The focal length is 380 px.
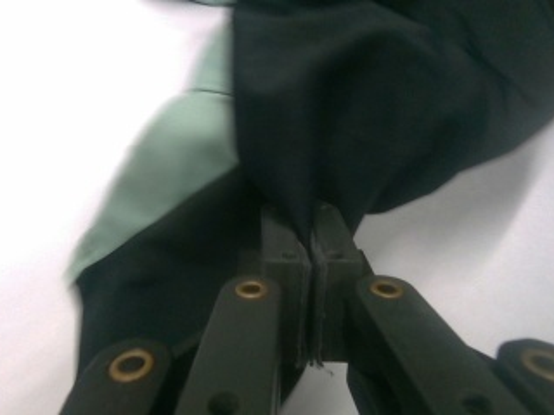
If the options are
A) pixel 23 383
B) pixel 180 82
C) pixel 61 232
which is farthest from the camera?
pixel 180 82

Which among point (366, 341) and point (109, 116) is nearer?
point (366, 341)

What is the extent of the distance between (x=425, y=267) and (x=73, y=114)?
0.551 ft

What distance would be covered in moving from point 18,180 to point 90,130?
0.038 meters

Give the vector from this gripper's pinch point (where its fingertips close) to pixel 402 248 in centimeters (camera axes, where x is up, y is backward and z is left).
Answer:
(-0.8, -2.7, -4.2)

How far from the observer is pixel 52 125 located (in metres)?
0.170

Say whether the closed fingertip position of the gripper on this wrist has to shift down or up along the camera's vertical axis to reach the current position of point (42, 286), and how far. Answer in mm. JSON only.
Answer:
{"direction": "down", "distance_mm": 20}

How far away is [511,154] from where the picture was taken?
17.1cm

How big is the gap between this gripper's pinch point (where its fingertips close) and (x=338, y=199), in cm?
1.8

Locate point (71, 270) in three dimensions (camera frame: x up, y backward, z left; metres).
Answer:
(-0.021, -0.120, 0.067)

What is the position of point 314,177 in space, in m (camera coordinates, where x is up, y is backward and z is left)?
(0.009, -0.110, -0.011)

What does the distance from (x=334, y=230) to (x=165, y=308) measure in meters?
0.050

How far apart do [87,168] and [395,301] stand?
0.138 metres

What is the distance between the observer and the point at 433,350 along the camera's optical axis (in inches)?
2.21

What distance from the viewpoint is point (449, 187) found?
15.8cm

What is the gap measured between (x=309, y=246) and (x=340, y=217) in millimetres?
13

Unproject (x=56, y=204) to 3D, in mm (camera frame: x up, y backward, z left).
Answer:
(1, -144, 87)

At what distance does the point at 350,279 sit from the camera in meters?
0.079

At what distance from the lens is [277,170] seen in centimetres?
10.6

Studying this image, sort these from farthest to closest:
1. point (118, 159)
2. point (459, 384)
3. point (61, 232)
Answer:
point (118, 159) > point (61, 232) > point (459, 384)

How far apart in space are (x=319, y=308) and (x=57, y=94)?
0.175 metres

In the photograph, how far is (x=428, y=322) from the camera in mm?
63

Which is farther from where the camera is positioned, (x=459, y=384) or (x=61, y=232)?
(x=61, y=232)

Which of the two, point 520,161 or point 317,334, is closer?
point 317,334

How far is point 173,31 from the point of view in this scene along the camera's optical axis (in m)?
0.219

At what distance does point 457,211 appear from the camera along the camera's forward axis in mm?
151

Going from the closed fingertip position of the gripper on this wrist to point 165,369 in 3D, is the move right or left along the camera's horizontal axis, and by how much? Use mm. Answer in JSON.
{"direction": "left", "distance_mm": 21}
